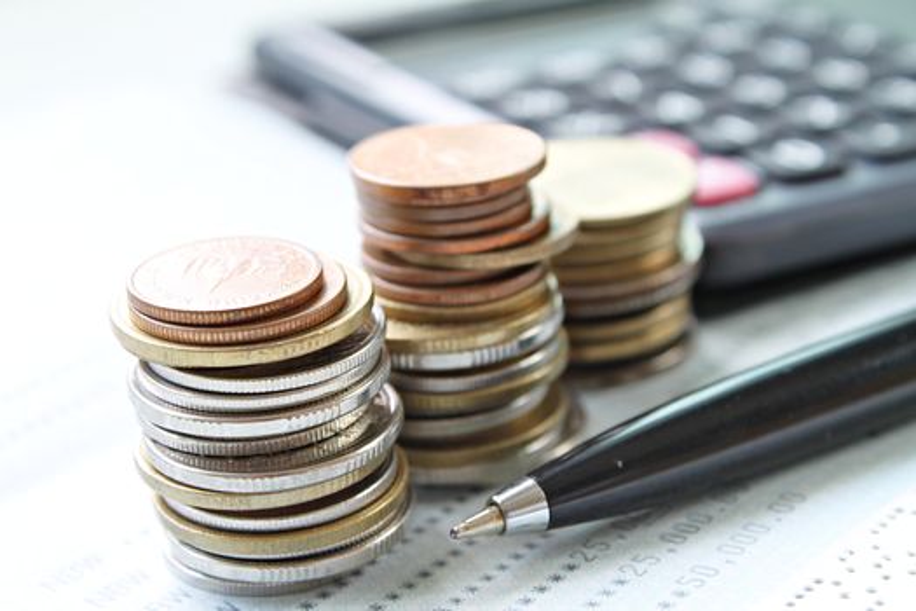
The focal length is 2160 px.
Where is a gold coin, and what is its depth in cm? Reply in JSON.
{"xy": [248, 351], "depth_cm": 18.1}
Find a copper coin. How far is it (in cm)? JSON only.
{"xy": [260, 327], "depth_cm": 18.2}
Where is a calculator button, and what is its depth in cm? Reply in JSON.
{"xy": [798, 159], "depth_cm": 25.2}
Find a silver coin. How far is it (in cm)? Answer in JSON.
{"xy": [259, 419], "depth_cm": 18.4}
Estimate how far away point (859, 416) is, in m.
0.21
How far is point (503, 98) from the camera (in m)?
0.28
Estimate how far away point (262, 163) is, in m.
0.29
